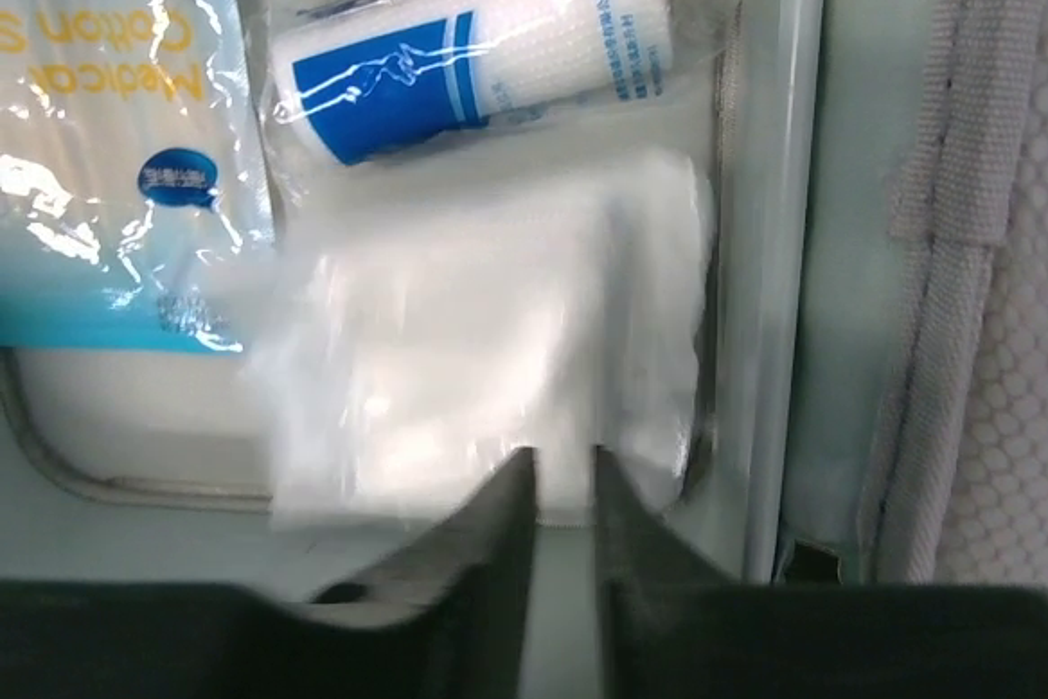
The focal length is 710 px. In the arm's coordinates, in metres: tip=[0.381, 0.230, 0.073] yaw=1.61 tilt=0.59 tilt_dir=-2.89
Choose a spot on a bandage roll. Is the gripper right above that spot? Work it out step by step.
Bandage roll: pixel (477, 58)
Going straight down, the gripper lands at: (578, 431)
Offset right in the image ≈ -0.019 m
Offset up in the image ≈ 0.081 m
Image right, in the arm's axes = (cos(yaw), sin(yaw)) = (cos(1.61), sin(1.61)) = (-0.039, 0.999)
Image up, in the arm's axes = (-sin(yaw), cos(yaw)) = (-0.999, -0.039)
Move = offset right × image right + offset up × image up = -0.019 × (-0.039, 0.999) + 0.081 × (-0.999, -0.039) = (-0.080, -0.022) m
Target = tip + move = (0.381, 0.230) + (-0.080, -0.022) = (0.301, 0.208) m
Distance to move = √((-0.080)² + (-0.022)²) = 0.083 m
Lined up (within 0.02 m)? 0.083 ≥ 0.02, so no
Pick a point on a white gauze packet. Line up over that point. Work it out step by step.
White gauze packet: pixel (486, 363)
Going straight down, the gripper lands at: (578, 431)
Offset right in the image ≈ -0.021 m
Offset up in the image ≈ 0.015 m
Image right, in the arm's axes = (cos(yaw), sin(yaw)) = (cos(1.61), sin(1.61)) = (-0.039, 0.999)
Image up, in the arm's axes = (-sin(yaw), cos(yaw)) = (-0.999, -0.039)
Move = offset right × image right + offset up × image up = -0.021 × (-0.039, 0.999) + 0.015 × (-0.999, -0.039) = (-0.014, -0.022) m
Target = tip + move = (0.381, 0.230) + (-0.014, -0.022) = (0.367, 0.208) m
Distance to move = √((-0.014)² + (-0.022)²) = 0.026 m
Already lined up (within 0.02 m)? 0.026 ≥ 0.02, so no
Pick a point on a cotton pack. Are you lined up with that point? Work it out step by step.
Cotton pack: pixel (110, 150)
Going straight down, the gripper lands at: (578, 431)
Offset right in the image ≈ -0.120 m
Offset up in the image ≈ 0.064 m
Image right, in the arm's axes = (cos(yaw), sin(yaw)) = (cos(1.61), sin(1.61)) = (-0.039, 0.999)
Image up, in the arm's axes = (-sin(yaw), cos(yaw)) = (-0.999, -0.039)
Move = offset right × image right + offset up × image up = -0.120 × (-0.039, 0.999) + 0.064 × (-0.999, -0.039) = (-0.059, -0.122) m
Target = tip + move = (0.381, 0.230) + (-0.059, -0.122) = (0.322, 0.108) m
Distance to move = √((-0.059)² + (-0.122)²) = 0.136 m
Lined up (within 0.02 m)? 0.136 ≥ 0.02, so no
